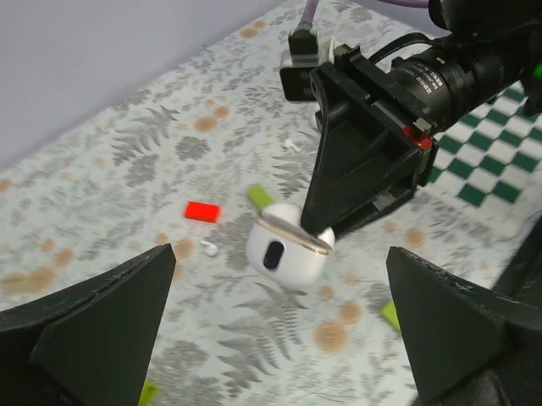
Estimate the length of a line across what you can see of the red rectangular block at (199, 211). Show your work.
Real size ≈ 5.1 cm
Edges: (185, 209), (218, 214)
Size in the image = √((218 − 185)² + (214 − 209)²) = 33 px
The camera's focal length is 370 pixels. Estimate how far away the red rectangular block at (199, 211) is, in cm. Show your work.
Depth = focal length × real size ÷ size in the image = 370 × 5.1 ÷ 33 = 57.2 cm
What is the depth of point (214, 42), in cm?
79.9
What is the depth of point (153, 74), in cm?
73.8
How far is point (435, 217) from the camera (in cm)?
53.8
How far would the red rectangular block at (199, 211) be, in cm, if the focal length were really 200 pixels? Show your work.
Depth = focal length × real size ÷ size in the image = 200 × 5.1 ÷ 33 = 30.9 cm
